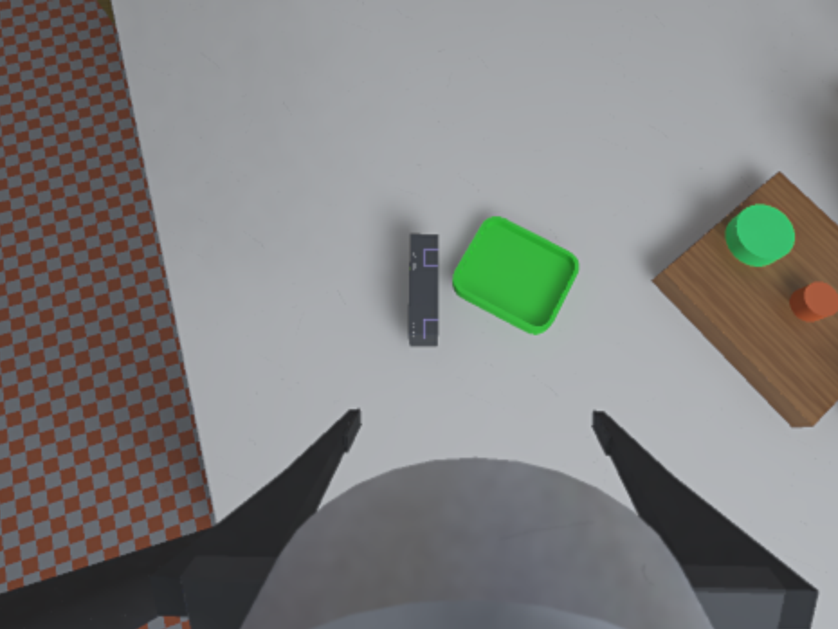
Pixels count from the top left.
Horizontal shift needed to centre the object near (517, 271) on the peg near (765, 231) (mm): 217
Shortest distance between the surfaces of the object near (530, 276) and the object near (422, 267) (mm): 13
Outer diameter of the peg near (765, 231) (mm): 52
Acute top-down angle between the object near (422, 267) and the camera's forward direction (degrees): 4
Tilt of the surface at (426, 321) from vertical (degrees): 90
